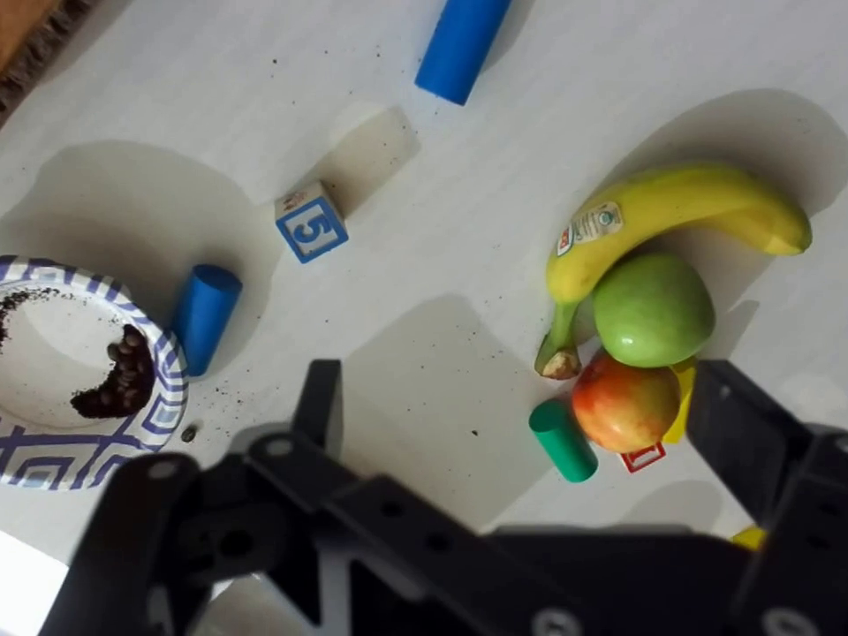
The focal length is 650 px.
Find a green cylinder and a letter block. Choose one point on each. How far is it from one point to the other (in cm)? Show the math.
Green cylinder: at (564, 440), depth ~ 45.5 cm
Letter block: at (310, 224), depth ~ 34.7 cm
Gap across the image ~ 21.3 cm
Depth gap = 45.5 - 34.7 = 10.8 cm
Distance = sqrt(gap across the image**2 + depth gap**2) = sqrt(21.3**2 + 10.8**2) = 23.9 cm
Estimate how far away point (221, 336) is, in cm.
37.8
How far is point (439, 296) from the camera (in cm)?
41.1
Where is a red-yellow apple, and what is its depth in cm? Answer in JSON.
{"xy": [625, 404], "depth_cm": 40.1}
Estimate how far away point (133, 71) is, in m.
0.325
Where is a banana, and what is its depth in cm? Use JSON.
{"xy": [670, 208], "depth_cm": 37.3}
